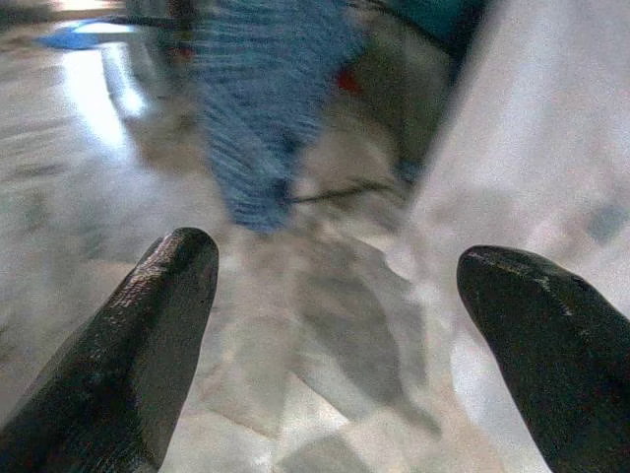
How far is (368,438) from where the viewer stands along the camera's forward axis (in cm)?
78.0

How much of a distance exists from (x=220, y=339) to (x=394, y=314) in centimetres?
40.7

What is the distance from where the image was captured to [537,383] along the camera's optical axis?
7.3 centimetres

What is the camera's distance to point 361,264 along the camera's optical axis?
42.12 inches

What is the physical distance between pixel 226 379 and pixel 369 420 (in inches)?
11.98

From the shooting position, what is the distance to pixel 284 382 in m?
0.84

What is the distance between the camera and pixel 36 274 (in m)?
1.00

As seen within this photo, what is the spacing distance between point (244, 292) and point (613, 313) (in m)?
0.96

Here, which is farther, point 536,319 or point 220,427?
point 220,427

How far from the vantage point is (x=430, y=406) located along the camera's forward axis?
82.3 cm

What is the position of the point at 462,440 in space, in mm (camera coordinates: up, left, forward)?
(-400, -275, 782)

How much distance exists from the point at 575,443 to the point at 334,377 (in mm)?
836

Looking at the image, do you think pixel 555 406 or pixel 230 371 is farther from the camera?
pixel 230 371

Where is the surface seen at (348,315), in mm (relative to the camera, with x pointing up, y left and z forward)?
(-190, -66, 956)

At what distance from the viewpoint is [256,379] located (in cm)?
84.5

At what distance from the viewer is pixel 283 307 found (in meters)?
0.96

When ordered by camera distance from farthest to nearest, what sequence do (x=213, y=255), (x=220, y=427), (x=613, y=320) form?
(x=220, y=427), (x=213, y=255), (x=613, y=320)

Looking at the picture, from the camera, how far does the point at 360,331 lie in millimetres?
929

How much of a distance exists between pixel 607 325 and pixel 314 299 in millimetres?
933

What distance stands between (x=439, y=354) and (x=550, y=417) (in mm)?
893

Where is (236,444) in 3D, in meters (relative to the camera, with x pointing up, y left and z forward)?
(-0.396, 0.160, 0.759)

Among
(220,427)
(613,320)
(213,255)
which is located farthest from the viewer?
(220,427)

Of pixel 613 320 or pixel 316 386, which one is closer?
pixel 613 320
